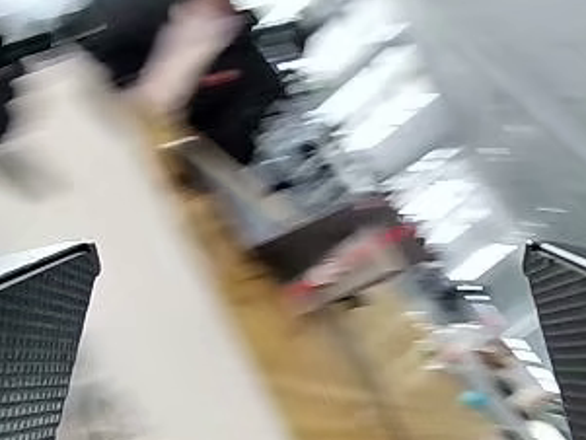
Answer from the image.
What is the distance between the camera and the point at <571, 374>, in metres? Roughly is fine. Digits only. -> 0.09
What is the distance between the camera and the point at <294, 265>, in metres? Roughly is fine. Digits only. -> 0.96
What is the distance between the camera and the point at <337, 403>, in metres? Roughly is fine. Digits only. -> 0.79
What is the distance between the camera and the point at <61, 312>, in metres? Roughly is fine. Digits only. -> 0.09
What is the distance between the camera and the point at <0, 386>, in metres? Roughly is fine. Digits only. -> 0.08
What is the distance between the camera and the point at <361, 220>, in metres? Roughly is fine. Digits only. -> 0.90
